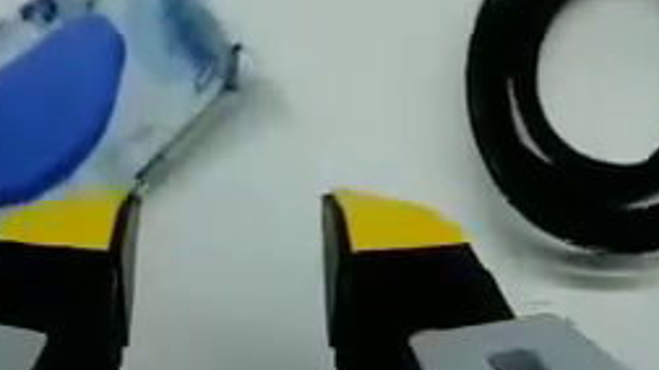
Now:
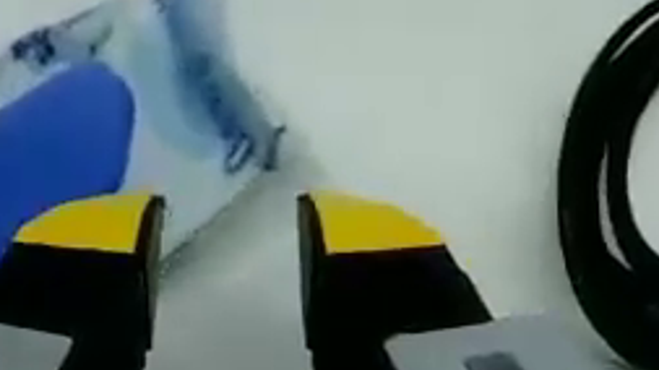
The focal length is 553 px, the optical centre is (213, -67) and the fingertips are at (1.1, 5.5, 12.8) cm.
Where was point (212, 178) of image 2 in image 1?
[184, 97]
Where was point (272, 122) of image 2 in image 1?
[231, 42]
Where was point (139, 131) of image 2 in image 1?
[128, 68]
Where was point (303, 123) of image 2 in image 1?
[264, 52]
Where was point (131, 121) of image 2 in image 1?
[122, 61]
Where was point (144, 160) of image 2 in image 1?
[131, 91]
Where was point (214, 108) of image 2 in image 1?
[190, 42]
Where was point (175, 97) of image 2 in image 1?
[160, 38]
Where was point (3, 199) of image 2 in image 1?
[10, 138]
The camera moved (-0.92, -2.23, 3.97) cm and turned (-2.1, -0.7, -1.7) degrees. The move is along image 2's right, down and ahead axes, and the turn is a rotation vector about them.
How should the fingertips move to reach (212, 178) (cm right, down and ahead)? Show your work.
Same point in image 1: (184, 97)
Lens distortion: too large to triangulate
Estimated depth ≈ 16.0 cm
Right of the camera ≈ 0.0 cm
Down from the camera ≈ 7.6 cm
From the fingertips = (right, down, depth) - fingertips = (0.0, 7.6, 16.0) - (1.1, 5.5, 12.8) = (-1.1, 2.1, 3.2) cm
Would closing now pinch that exact spot? no
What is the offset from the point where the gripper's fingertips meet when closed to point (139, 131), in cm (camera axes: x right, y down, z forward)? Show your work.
Same point in image 1: (128, 68)
Lens distortion: small
Without the rotation = (128, 68) rotated by (2.1, 0.7, 1.7) degrees = (132, 44)
Shift in y = 44 - 131 = -87 px
Pixels from centre = 44 - (-67) = 111 px
Depth = (focal length × move down - pixels from centre × move ahead) / shift = (553 × (-2.23) - 111 × 3.97) / (-87) = (-1233.19 - 440.67) / (-87) = -1673.86 / (-87) = 19.2 cm
Right of the camera ≈ -2.7 cm
Down from the camera ≈ 7.3 cm
From the fingertips = (right, down, depth) - fingertips = (-2.7, 7.3, 19.2) - (1.1, 5.5, 12.8) = (-3.8, 1.8, 6.4) cm
Would closing now pinch that exact spot? no
